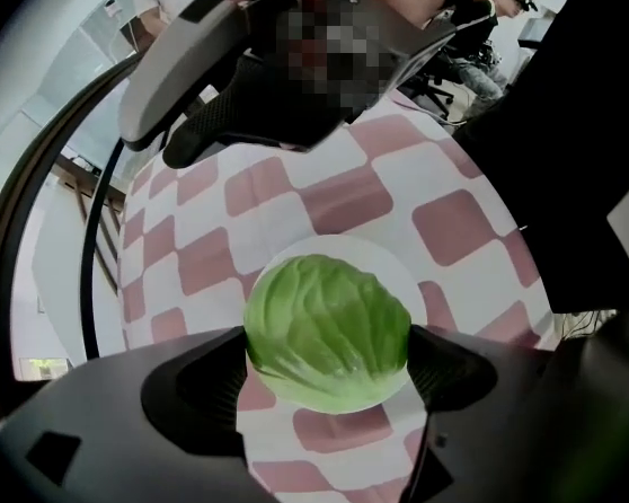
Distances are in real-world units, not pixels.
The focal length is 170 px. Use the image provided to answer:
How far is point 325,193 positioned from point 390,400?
0.672 feet

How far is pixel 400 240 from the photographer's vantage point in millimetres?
140

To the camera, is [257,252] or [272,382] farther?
[257,252]

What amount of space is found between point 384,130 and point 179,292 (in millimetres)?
320

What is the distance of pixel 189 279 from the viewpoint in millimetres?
178

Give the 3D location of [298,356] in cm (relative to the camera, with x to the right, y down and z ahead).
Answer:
(-0.9, 5.2, 7.7)

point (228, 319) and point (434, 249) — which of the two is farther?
point (228, 319)

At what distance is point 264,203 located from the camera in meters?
0.179

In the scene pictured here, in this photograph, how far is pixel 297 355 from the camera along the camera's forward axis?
77 millimetres

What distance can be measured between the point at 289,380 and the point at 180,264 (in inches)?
7.65

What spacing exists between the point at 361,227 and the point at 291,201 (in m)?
0.076

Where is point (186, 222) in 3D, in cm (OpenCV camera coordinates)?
(-17.4, -3.8, 20.2)

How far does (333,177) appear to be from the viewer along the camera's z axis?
169 mm

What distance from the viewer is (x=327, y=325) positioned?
76mm

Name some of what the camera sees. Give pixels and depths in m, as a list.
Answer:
- green cabbage (326,332): 0.075 m
- white dish (392,271): 0.129 m

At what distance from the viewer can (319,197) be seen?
0.167 metres

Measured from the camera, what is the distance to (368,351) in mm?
72

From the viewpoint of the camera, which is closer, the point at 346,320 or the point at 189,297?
the point at 346,320
